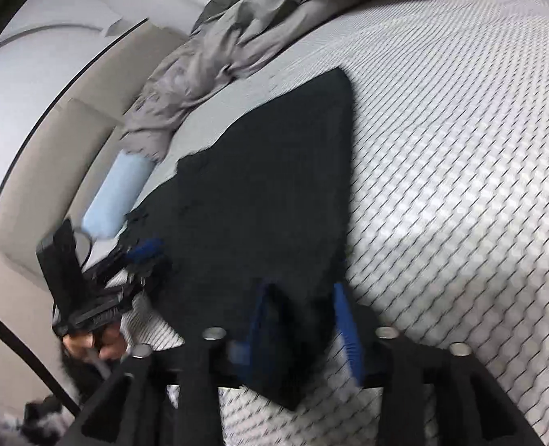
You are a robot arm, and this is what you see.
Q1. Report the depth value at pixel <216, 352>. In centimetres, please.
A1. 7.1 centimeters

Q2. Would you say pixel <351, 347> or pixel <326, 163> is farther from the camera?
A2. Pixel <326, 163>

Q3. Estimate how far from the lens pixel <287, 260> is. In centimetres, please.
A3. 15.3 centimeters

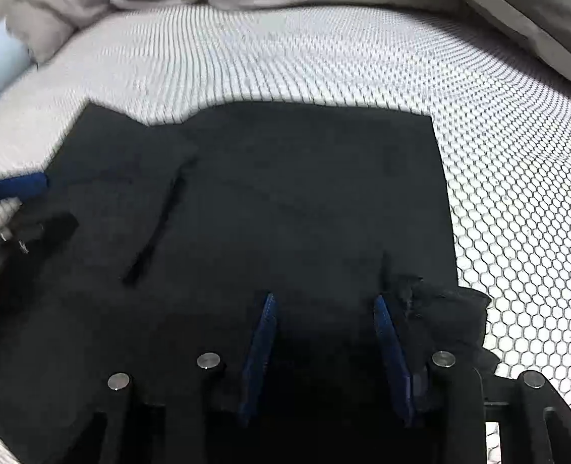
Q4. Report the depth value at pixel <228, 410>. In centimetres, please.
A4. 6.5 centimeters

Q5. Would you say pixel <328, 148> or pixel <313, 245> is farther from the camera?
A5. Pixel <328, 148>

Q6. Estimate how far from the lens pixel <255, 120> is. In centimetres, please.
A6. 21.9 centimeters

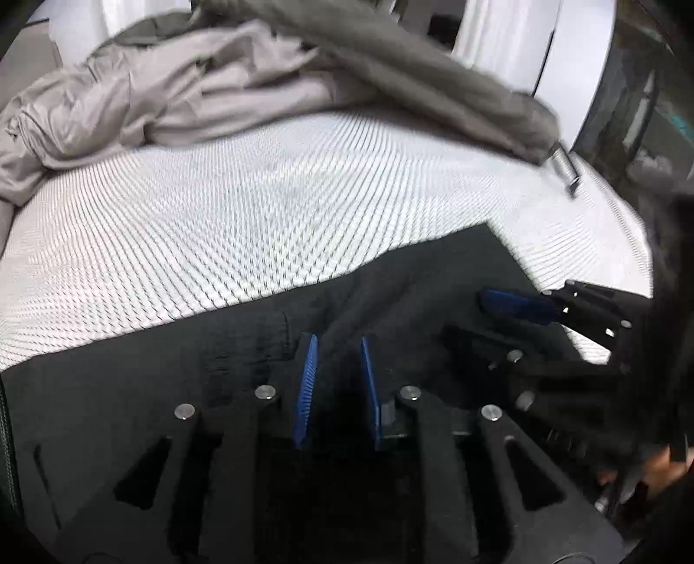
Q7. Report the depth value at pixel <186, 110>. In centimetres, please.
A7. 33.0 centimeters

Q8. Would you say pixel <563, 181> or pixel <464, 177> is farther from the camera?
A8. Pixel <563, 181>

Q9. Estimate how far from the lens pixel <511, 145> is. In centimetres, please.
A9. 42.5 centimeters

